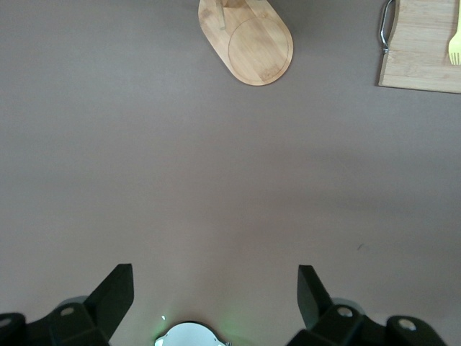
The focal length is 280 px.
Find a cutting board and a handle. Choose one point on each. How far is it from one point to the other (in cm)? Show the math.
Cutting board: at (245, 30), depth: about 54.4 cm
Handle: at (386, 43), depth: about 54.0 cm
Offset in the image plane: about 27.5 cm
Depth offset = 54.4 - 54.0 = 0.4 cm
Total distance = sqrt(offset in the image plane^2 + depth offset^2) = sqrt(27.5^2 + 0.4^2) = 27.5 cm
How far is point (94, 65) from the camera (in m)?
0.580
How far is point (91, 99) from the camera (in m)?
0.596
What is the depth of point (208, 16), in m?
0.541
